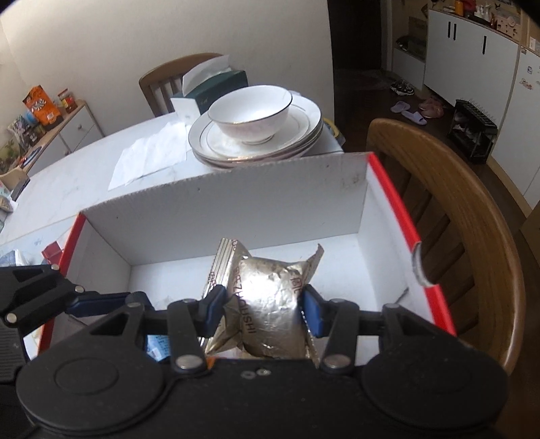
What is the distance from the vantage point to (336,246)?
0.25m

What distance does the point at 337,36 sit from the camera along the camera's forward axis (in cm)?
198.1

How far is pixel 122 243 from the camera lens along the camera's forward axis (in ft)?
0.81

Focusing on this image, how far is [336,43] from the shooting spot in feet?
6.70

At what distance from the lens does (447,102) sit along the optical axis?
5.189ft

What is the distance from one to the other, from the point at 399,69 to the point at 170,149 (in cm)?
276.7

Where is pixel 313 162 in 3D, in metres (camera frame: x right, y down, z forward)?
(0.038, -0.053, 0.187)

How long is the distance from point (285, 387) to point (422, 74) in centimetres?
264.4

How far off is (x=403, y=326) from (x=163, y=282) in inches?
9.82

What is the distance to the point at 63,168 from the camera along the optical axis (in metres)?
0.53

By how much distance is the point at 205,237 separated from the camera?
0.25 metres

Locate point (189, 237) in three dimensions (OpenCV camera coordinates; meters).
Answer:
(-0.076, 0.006, 0.247)

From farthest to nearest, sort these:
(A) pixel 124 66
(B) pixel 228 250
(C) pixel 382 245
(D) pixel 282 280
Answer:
(A) pixel 124 66
(C) pixel 382 245
(B) pixel 228 250
(D) pixel 282 280

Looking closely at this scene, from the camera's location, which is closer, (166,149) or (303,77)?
(166,149)

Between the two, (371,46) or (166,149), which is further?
(371,46)

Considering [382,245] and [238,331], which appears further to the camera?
[382,245]

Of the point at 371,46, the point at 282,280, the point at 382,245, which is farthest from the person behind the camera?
the point at 371,46

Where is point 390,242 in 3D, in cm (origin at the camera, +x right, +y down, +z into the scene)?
(9.1, 0.9, 16.5)

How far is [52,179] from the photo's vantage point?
512 millimetres

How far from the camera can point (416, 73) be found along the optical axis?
1.75m

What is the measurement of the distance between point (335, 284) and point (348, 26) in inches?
112.99

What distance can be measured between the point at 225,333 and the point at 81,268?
0.17 metres

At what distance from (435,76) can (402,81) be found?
51.9cm
